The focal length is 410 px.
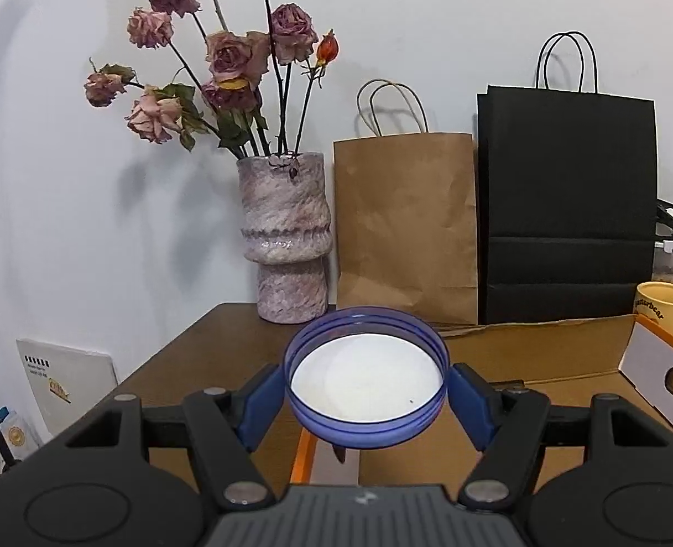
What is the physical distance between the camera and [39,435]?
1.041 m

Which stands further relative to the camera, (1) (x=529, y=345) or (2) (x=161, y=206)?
(2) (x=161, y=206)

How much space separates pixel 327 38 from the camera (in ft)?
1.230

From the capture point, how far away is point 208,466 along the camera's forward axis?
67 millimetres

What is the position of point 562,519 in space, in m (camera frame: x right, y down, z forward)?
(0.033, 0.037, 0.046)

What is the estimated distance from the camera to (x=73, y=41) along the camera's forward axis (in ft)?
2.164

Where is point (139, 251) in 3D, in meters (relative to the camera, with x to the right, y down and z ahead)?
(-0.391, -0.043, 0.748)

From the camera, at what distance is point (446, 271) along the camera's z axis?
21.52 inches

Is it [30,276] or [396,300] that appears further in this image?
[30,276]

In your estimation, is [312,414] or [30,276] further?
[30,276]

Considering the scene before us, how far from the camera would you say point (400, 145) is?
0.549 metres

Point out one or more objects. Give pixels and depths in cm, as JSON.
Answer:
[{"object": "cardboard box", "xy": [547, 350], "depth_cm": 37.5}, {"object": "blue lid", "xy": [368, 383], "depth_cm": 15.2}]

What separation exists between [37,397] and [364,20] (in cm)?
128.8

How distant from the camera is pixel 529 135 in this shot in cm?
45.9

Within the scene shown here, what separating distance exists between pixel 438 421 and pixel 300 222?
12.41 inches

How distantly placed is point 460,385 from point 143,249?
0.753 meters

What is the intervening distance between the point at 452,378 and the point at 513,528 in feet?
0.289

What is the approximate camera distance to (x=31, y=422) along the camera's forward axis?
1.030 meters
